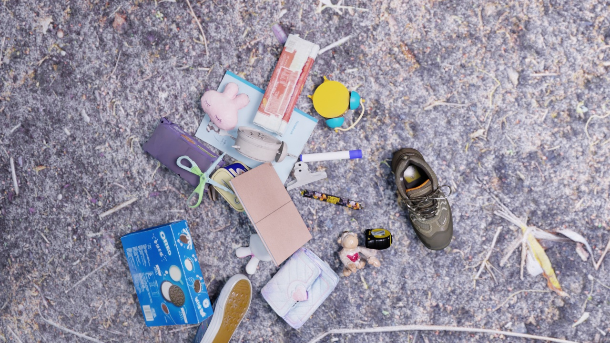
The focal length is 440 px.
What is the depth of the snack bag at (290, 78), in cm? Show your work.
Opposite edges: (304, 39), (267, 130)
Real size across the view ≈ 22.6 cm
Size in pixels = sqrt((304 - 267)^2 + (130 - 39)^2) = 98 px
Distance = focal length * real size / size in pixels = 440 * 22.6 / 98 = 101.5 cm
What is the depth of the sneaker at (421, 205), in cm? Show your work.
Opposite edges: (402, 148), (444, 248)
Real size across the view ≈ 22.9 cm
Size in pixels = sqrt((444 - 402)^2 + (248 - 148)^2) = 108 px
Distance = focal length * real size / size in pixels = 440 * 22.9 / 108 = 93.3 cm
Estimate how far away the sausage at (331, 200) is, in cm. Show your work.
Opposite edges: (300, 191), (362, 207)
Real size across the view ≈ 14.9 cm
Size in pixels = sqrt((362 - 300)^2 + (207 - 191)^2) = 64 px
Distance = focal length * real size / size in pixels = 440 * 14.9 / 64 = 102.4 cm
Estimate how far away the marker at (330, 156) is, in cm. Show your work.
Opposite edges: (298, 158), (362, 153)
Real size across the view ≈ 14.8 cm
Size in pixels = sqrt((362 - 298)^2 + (158 - 153)^2) = 64 px
Distance = focal length * real size / size in pixels = 440 * 14.8 / 64 = 101.8 cm
